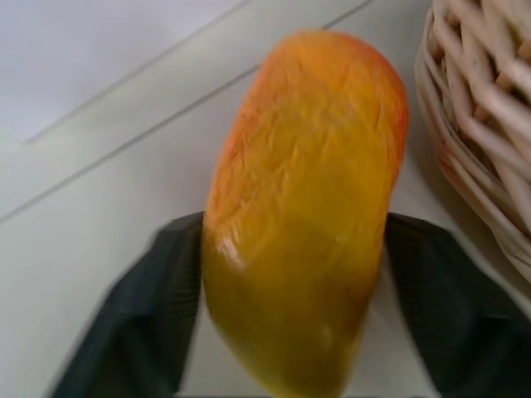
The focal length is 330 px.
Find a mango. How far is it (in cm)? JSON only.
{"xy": [302, 207], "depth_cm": 6.9}
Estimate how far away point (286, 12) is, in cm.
18.3
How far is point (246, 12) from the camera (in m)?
0.19
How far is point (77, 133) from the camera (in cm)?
16.4
